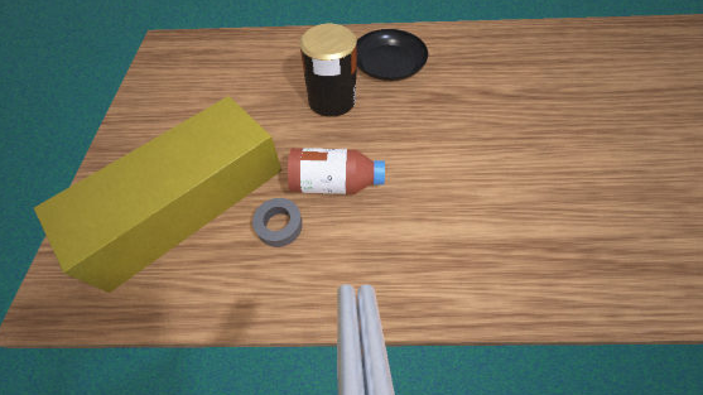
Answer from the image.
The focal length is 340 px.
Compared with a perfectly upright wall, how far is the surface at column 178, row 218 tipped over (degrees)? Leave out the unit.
0
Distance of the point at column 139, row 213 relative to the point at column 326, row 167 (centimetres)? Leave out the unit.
20.3
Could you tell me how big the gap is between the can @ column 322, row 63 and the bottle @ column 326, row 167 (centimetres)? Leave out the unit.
8.6
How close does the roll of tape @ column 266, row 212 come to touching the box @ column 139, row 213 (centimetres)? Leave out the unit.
3.5
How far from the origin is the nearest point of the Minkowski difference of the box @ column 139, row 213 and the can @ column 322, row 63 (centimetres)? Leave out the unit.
9.9
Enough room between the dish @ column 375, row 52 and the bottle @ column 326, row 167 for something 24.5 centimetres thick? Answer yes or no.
no
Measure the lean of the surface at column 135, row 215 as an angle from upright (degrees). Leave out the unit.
89
